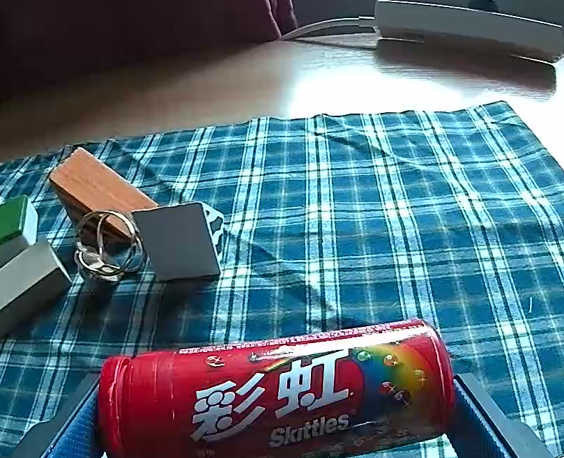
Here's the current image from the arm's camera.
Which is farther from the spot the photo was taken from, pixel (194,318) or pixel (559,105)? pixel (559,105)
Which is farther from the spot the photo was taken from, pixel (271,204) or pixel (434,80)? pixel (434,80)
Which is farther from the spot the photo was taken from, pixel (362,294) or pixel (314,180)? pixel (314,180)
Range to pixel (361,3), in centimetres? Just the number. 56.8
